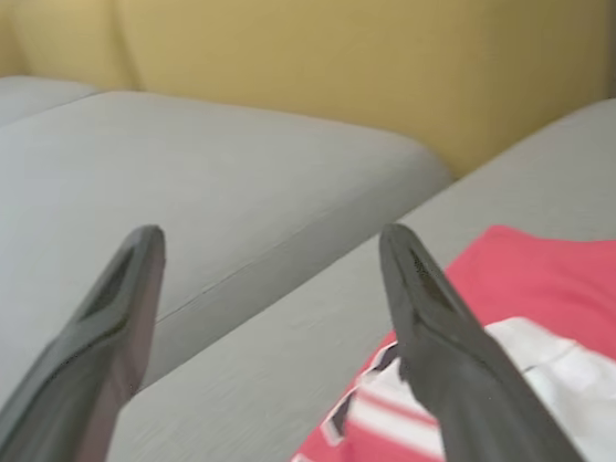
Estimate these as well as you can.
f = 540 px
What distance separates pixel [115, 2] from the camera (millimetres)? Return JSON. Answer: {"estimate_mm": 1410}
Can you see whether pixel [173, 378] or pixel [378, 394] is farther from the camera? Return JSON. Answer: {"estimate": "pixel [173, 378]"}
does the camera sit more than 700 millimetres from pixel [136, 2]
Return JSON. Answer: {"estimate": true}
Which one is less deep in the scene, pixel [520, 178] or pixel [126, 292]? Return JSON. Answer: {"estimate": "pixel [126, 292]"}
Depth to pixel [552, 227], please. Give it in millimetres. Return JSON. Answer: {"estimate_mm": 402}
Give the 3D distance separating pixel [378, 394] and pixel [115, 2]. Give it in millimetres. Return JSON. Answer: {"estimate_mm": 1475}
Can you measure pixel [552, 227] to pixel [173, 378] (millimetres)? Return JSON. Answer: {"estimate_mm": 288}
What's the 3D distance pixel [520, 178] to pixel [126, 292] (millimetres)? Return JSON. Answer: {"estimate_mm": 467}
